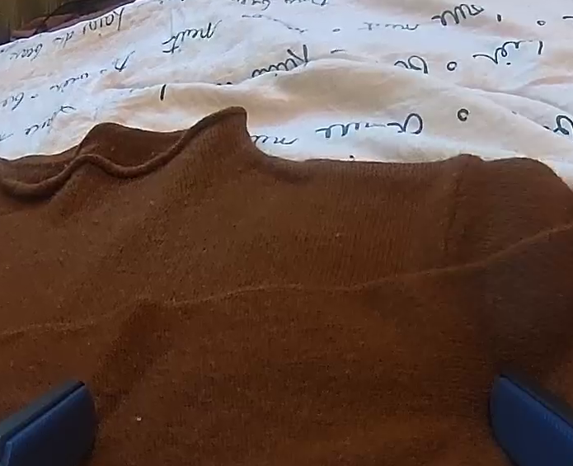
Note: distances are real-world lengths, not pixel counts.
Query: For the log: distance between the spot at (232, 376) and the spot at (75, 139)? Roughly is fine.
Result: The 3D distance between the spot at (232, 376) and the spot at (75, 139) comes to 22 cm.
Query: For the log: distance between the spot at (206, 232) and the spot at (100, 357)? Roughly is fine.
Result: The 3D distance between the spot at (206, 232) and the spot at (100, 357) comes to 7 cm.
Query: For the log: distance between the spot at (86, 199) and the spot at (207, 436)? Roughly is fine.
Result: The 3D distance between the spot at (86, 199) and the spot at (207, 436) comes to 16 cm.
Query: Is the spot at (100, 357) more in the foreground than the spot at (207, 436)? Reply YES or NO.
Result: NO
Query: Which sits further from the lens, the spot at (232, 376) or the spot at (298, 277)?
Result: From the camera's viewpoint, the farther of the spot at (298, 277) and the spot at (232, 376) is the spot at (298, 277).
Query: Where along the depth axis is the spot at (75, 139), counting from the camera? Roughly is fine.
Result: The estimated depth of the spot at (75, 139) from the camera is 34 cm.
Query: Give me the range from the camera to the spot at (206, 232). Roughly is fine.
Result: From the viewpoint of this photo, the spot at (206, 232) is 23 cm away.
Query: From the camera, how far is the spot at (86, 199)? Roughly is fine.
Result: Looking through the camera, the spot at (86, 199) is about 27 cm away.
